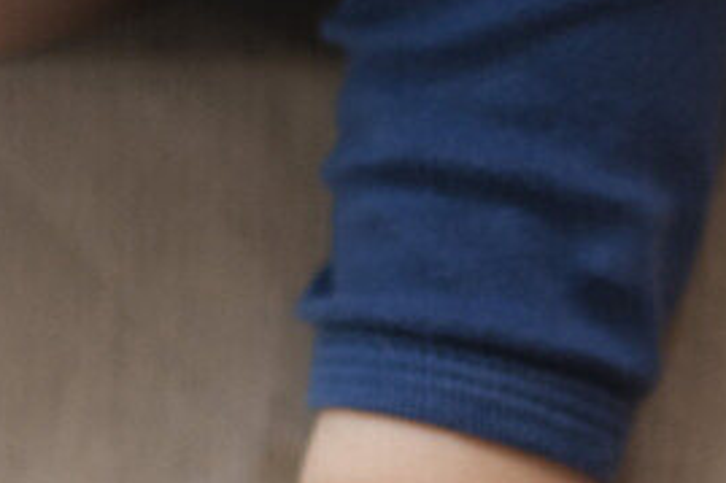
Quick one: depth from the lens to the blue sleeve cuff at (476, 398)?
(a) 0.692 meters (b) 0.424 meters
(b)
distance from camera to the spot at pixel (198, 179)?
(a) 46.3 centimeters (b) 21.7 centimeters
(a)
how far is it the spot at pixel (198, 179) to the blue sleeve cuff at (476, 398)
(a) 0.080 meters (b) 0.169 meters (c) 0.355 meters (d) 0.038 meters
(a)
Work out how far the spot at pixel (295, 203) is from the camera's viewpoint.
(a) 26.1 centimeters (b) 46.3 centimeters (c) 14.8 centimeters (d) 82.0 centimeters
(b)
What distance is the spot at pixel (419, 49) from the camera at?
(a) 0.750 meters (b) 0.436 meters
(b)
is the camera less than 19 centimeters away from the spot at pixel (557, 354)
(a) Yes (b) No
(b)
